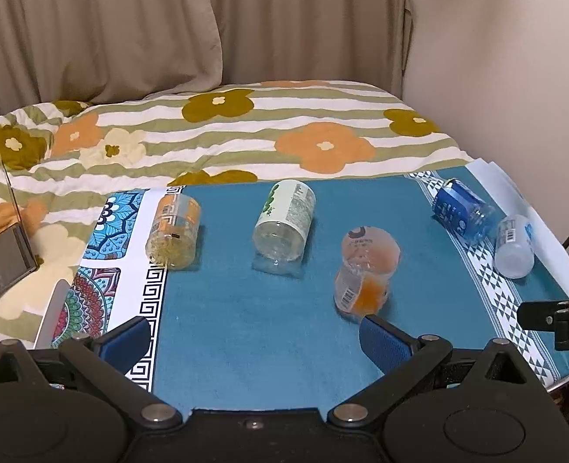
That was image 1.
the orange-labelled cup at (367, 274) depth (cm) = 28
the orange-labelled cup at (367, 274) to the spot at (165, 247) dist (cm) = 22
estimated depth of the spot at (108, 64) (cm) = 120
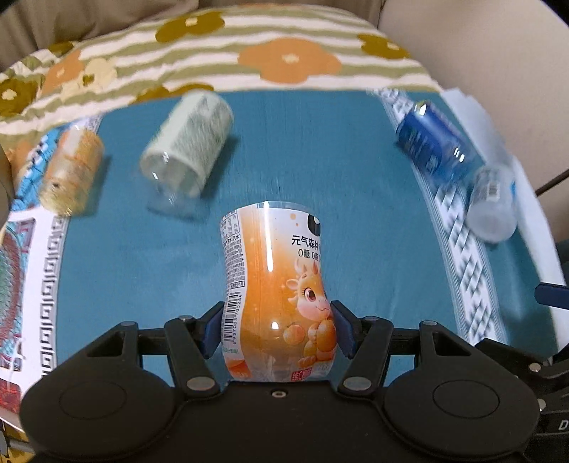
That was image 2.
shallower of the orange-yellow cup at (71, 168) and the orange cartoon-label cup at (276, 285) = orange cartoon-label cup
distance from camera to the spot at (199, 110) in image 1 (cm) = 110
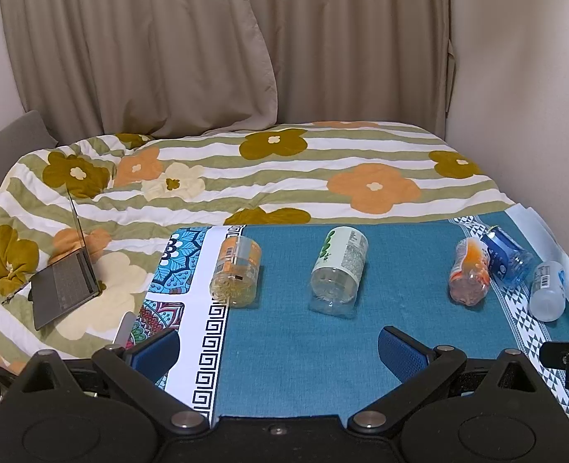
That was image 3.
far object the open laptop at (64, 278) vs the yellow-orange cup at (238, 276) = open laptop
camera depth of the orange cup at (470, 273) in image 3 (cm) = 35
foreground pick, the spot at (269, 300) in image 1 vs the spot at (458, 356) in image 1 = spot at (458, 356) in image 1
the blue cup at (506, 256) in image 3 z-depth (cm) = 37
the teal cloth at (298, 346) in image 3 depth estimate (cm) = 35
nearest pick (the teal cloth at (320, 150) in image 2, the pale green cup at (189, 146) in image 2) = pale green cup
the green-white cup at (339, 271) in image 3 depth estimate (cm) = 36
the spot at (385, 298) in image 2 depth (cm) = 22
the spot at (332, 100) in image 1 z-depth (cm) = 118
